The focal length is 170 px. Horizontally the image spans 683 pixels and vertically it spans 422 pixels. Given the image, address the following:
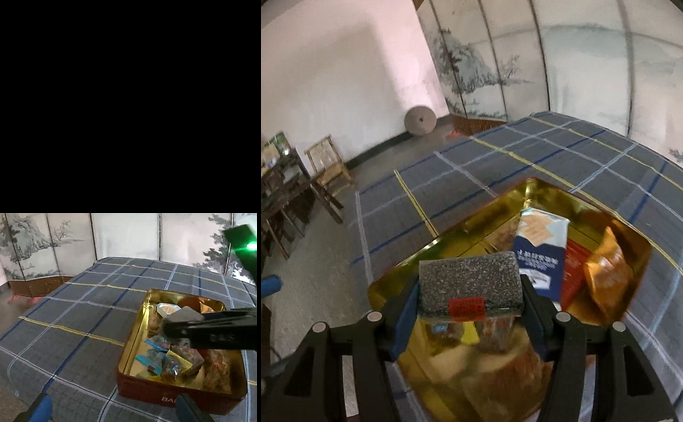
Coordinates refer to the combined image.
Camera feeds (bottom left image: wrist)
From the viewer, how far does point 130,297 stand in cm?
43.6

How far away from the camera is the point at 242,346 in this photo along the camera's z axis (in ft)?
0.335

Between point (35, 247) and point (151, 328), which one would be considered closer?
point (151, 328)

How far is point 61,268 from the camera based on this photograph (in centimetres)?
150.1

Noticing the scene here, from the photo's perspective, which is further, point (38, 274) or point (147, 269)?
point (38, 274)

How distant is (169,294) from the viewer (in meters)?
0.359

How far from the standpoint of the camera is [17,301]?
76.30 inches

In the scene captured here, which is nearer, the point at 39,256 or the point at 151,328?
the point at 151,328

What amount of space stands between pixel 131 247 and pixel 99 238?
25.1 cm

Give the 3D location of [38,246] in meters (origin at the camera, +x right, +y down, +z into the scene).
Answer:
(-0.866, -0.754, 1.384)

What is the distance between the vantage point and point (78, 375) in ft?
0.777

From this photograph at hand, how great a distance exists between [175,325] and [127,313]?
0.201 m

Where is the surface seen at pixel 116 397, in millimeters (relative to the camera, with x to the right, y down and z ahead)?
(-16, 107, 205)

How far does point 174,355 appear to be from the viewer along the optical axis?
9.13 inches

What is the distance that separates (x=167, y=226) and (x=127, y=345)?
1079 millimetres

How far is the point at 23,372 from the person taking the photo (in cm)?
23.7

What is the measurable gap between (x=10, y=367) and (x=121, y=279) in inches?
16.58
